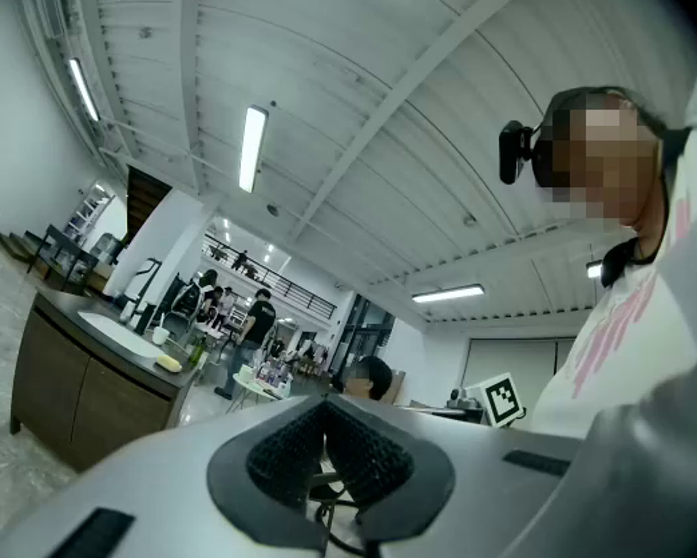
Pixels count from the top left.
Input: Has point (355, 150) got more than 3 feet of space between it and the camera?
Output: Yep
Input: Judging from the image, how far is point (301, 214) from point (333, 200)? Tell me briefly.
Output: The direct distance between point (301, 214) and point (333, 200) works out to 2.3 feet.
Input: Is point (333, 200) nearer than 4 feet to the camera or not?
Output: Nope
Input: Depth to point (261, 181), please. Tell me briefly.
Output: Point (261, 181) is at a depth of 8.2 feet.
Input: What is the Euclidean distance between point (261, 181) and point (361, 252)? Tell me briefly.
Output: The distance separating point (261, 181) and point (361, 252) is roughly 6.1 feet.
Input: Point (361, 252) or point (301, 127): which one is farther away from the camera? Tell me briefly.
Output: Comparing point (361, 252) with point (301, 127), the object at greater depth is point (361, 252).
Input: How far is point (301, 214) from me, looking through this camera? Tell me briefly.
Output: Point (301, 214) sits 9.6 feet from the camera.
